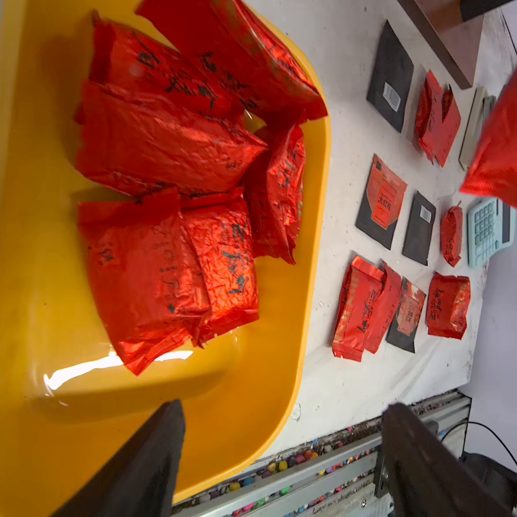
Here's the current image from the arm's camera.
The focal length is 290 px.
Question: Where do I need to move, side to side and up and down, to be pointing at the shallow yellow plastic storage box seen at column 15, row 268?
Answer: Left: 0.136 meters, up: 0.017 meters.

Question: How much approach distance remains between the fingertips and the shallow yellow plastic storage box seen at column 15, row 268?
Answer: 0.065 meters.

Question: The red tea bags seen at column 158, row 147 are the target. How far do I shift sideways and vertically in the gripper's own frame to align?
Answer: Left: 0.065 meters, up: 0.067 meters.

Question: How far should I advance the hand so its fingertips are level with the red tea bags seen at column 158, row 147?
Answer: 0.092 meters.

